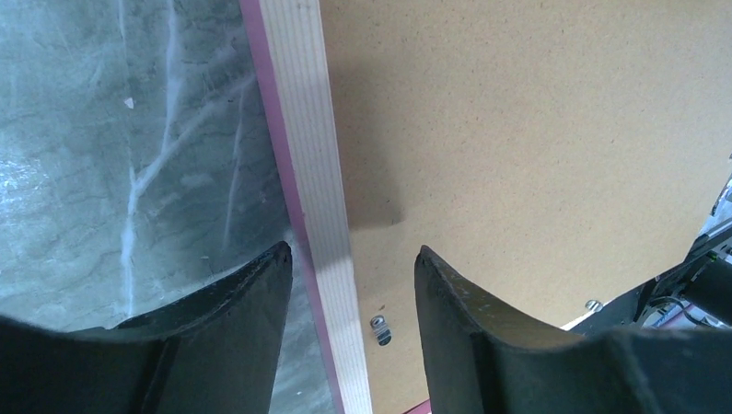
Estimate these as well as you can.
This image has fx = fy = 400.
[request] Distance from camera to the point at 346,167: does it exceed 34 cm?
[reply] No.
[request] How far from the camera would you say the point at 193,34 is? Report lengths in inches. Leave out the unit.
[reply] 4.2
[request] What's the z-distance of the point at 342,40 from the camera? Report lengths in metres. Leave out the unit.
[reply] 0.120
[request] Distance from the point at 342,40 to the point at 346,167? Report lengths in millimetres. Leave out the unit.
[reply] 44
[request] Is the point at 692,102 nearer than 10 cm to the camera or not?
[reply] No.
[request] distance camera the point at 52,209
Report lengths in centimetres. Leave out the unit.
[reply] 11.0
